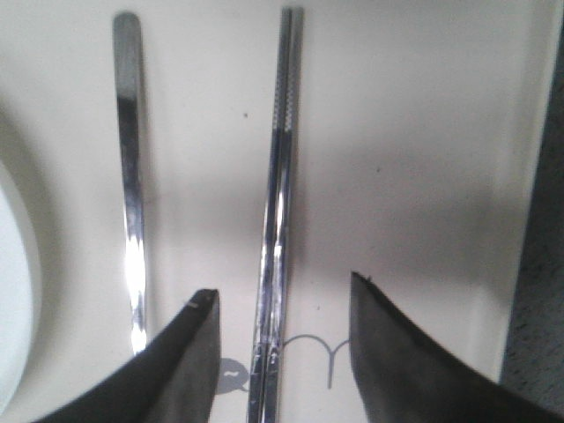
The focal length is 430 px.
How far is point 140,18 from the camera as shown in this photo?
157mm

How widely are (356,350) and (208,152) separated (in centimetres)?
9.2

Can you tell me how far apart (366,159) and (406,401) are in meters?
0.10

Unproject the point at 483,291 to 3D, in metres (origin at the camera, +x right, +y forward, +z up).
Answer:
(0.079, 0.170, -0.035)

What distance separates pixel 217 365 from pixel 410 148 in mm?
103

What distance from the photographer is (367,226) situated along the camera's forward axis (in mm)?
169

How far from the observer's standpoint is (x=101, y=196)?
172 mm

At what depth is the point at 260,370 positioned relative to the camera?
0.593 ft

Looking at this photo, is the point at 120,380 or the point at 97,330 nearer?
the point at 120,380

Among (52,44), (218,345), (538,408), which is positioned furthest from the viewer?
(52,44)

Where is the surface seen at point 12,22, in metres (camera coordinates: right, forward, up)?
(-0.097, 0.160, 0.065)

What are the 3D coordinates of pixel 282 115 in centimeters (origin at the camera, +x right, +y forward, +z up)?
(0.1, 16.1, 3.2)

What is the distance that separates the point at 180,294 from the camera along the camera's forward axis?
0.18 m

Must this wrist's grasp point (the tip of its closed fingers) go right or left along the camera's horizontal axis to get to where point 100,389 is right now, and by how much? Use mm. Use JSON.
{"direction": "left", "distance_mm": 32}

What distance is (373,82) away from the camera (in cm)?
15.8

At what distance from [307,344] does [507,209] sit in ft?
0.31

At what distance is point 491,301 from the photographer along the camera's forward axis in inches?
6.71

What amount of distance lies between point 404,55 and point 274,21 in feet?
0.16

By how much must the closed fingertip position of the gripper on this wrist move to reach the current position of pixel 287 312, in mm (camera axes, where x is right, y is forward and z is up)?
(0, 62, -14)

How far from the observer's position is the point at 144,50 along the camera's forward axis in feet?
0.52

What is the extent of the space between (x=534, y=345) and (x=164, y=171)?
0.536ft

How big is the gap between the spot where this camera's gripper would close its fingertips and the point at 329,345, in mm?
71

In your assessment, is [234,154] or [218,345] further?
[234,154]

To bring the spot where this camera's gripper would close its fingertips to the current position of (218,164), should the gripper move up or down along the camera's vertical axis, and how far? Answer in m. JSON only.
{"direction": "up", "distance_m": 0.046}

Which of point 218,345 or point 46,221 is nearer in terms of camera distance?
point 218,345

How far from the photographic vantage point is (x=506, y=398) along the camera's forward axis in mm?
65

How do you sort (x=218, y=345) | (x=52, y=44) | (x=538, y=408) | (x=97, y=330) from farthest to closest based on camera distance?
(x=97, y=330) → (x=52, y=44) → (x=218, y=345) → (x=538, y=408)
